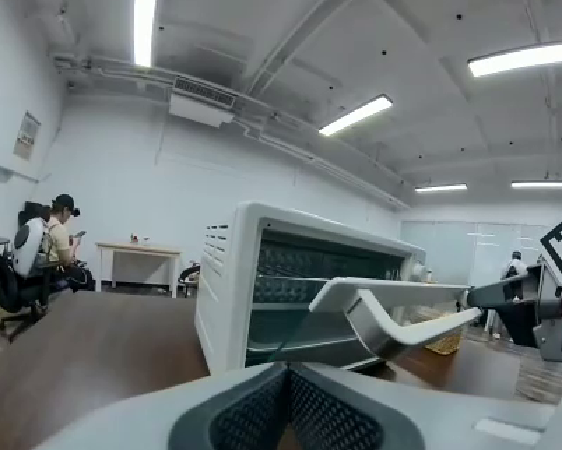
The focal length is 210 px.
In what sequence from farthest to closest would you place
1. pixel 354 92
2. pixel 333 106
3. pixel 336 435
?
pixel 333 106, pixel 354 92, pixel 336 435

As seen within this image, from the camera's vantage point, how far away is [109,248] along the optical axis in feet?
6.884

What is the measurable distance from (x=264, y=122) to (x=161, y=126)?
1.744 m

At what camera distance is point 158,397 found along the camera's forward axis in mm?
59

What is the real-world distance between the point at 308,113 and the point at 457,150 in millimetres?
3331

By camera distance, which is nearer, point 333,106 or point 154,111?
point 154,111

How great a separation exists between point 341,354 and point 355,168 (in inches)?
201.40

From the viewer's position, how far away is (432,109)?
119.63 inches

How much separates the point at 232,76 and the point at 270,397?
3.901 meters

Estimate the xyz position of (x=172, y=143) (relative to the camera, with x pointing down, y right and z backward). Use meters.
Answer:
(-1.419, -1.803, -3.328)

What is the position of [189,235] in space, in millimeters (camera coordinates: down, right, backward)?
(146, -1528, -3386)

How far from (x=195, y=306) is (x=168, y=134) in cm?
362.2

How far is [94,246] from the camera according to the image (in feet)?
8.687

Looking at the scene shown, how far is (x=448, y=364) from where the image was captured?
0.378 m

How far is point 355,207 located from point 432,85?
3.217 metres

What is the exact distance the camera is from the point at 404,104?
3159 mm

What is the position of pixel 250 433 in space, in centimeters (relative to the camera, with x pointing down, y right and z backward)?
(8.6, -1.3, -6.2)

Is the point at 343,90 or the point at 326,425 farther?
the point at 343,90

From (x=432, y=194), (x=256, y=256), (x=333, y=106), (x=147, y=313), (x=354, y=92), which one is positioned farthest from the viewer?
(x=432, y=194)

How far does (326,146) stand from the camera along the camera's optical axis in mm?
4487

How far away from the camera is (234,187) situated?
12.474 feet

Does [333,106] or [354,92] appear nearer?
[354,92]

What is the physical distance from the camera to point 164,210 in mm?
3220
